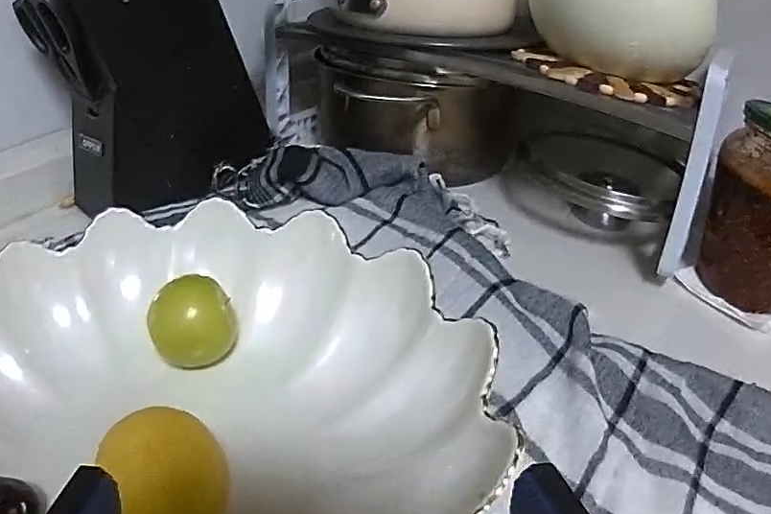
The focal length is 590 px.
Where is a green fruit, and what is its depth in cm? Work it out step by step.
Pixel: (191, 320)
Edges: (172, 280), (211, 366)
Apparent size = sqrt((211 - 172)^2 + (366 - 280)^2) = 94 px
Actual size ≈ 4.9 cm
Depth = focal length * actual size / apparent size = 590 * 4.9 / 94 = 30.8 cm
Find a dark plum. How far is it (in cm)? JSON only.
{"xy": [9, 503], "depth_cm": 21.8}
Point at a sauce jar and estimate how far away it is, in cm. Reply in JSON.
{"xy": [766, 211], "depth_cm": 31.8}
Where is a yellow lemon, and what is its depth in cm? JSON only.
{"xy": [167, 479], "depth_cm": 20.1}
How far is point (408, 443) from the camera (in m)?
0.26
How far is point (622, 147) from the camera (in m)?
0.49
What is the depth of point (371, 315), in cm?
29.9
